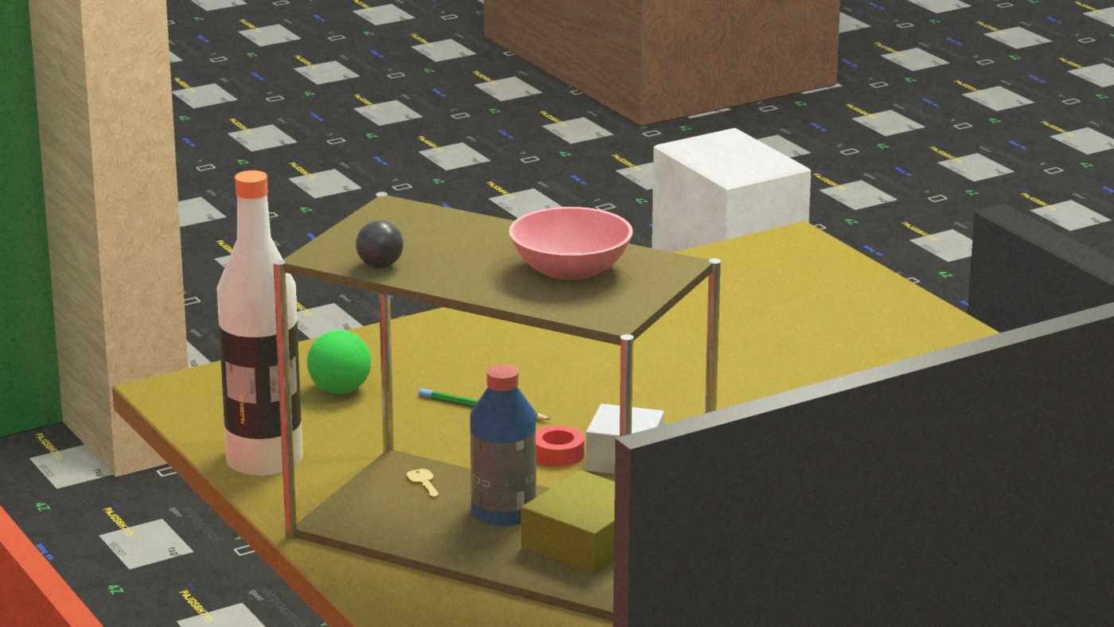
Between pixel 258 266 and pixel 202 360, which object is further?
pixel 202 360

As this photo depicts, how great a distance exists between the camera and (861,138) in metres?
5.729

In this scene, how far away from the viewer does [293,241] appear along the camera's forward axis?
17.163ft

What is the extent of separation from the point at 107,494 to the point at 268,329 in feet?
5.669

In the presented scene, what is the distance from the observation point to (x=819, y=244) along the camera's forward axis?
3.253m

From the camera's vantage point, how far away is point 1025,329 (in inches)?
83.30

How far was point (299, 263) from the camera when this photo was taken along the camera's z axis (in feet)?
8.186

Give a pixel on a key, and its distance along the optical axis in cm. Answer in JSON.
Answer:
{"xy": [423, 480], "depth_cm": 269.2}

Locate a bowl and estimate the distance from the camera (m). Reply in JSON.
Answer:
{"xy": [570, 241], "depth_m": 2.514}

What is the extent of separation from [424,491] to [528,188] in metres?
2.826

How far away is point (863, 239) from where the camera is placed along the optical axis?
17.198 ft

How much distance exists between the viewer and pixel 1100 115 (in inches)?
230.33

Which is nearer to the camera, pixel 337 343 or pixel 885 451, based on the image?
pixel 885 451

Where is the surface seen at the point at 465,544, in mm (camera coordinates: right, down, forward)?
(-85, 215, 2584)

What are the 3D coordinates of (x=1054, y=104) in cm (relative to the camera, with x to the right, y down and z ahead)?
(106.1, -44.5, 591.1)

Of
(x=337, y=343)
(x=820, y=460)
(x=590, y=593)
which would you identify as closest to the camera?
(x=820, y=460)

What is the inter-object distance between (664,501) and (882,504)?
20.3 centimetres

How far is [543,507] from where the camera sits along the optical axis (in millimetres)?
2558

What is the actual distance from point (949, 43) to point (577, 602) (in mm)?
3980
